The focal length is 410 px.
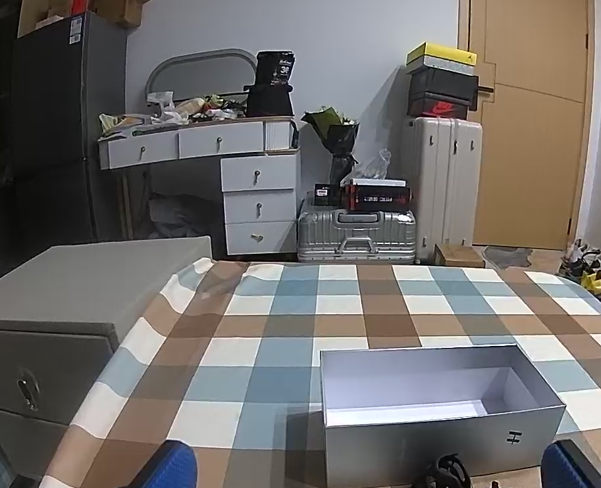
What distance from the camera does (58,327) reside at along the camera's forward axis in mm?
452

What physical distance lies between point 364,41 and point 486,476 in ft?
7.264

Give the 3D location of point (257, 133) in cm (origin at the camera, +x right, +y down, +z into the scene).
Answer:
(-19.7, -48.9, 174.3)

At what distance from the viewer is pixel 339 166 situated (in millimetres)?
2073

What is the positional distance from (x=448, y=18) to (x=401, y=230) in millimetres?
1368

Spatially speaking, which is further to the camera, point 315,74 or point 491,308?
point 315,74

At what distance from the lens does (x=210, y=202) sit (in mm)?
2156

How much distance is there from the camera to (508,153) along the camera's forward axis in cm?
214.6

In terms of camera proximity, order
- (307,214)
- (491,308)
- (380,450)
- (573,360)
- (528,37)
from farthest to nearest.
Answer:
(528,37) → (307,214) → (491,308) → (573,360) → (380,450)

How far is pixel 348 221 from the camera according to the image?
5.237 ft

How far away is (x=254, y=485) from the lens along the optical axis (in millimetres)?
262

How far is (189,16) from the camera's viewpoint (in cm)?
201.9

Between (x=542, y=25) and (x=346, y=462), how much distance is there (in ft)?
8.642

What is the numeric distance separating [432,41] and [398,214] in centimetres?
116.3

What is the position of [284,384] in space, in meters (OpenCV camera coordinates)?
(-0.019, 0.139, 0.389)

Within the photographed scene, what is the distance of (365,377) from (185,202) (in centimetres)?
193.4

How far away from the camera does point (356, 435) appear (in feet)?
0.789

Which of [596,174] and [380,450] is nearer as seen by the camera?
[380,450]

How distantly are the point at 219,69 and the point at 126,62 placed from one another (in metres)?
0.618

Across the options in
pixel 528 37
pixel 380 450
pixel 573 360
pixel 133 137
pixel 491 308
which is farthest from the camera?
pixel 528 37

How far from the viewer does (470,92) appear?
1.718 m

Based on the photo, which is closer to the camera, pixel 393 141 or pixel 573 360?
pixel 573 360

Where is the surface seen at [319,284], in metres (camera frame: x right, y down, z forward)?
(0.030, 0.064, 0.636)
